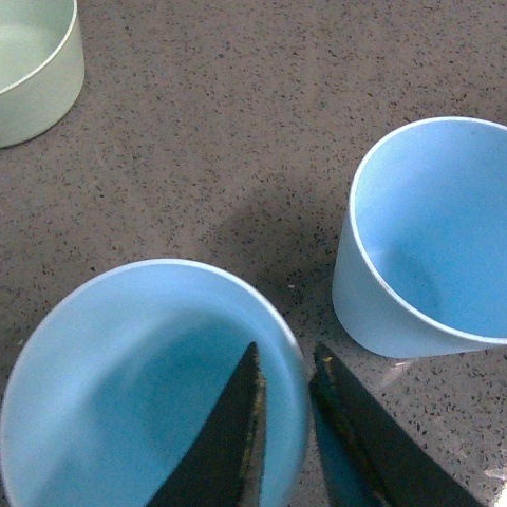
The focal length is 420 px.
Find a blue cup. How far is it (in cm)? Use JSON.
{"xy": [117, 380], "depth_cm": 14.5}
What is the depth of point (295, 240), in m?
0.213
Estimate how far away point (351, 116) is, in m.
0.244
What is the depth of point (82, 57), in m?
0.240
